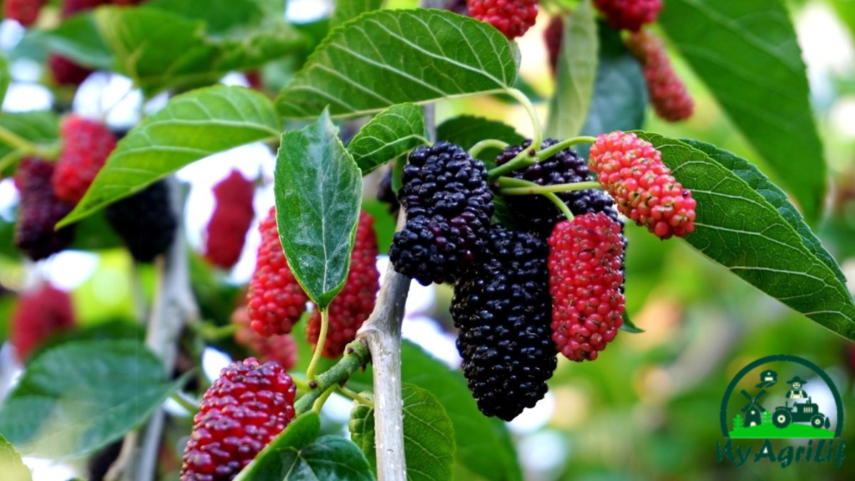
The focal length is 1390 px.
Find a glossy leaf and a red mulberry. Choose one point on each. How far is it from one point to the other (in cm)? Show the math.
Glossy leaf: pixel (398, 63), depth ≈ 22.7 cm
Red mulberry: pixel (586, 284), depth ≈ 20.4 cm
Offset across the image ≈ 4.5 cm
Depth offset = 22.7 - 20.4 = 2.3 cm
Distance = √(offset across the image² + depth offset²) = √(4.5² + 2.3²) = 5.1 cm
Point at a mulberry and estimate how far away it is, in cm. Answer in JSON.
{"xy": [506, 324], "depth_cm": 20.6}
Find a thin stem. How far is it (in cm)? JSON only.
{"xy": [549, 188], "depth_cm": 21.3}
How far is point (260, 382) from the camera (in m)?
0.199
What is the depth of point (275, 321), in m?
0.219
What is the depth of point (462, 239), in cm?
20.3
